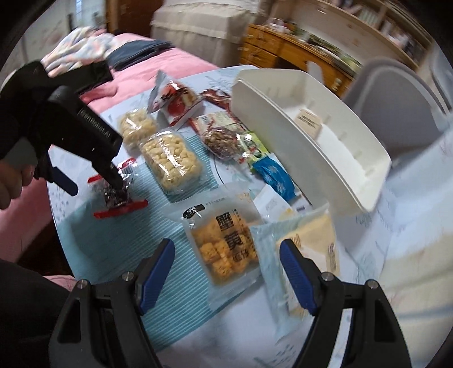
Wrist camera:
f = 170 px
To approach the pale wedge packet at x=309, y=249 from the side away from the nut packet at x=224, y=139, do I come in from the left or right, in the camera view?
right
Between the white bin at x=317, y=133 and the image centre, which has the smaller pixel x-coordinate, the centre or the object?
the centre
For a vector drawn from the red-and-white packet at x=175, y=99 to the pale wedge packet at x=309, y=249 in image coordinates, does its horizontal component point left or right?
right
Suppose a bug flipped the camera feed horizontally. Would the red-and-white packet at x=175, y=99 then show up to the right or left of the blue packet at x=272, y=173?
right
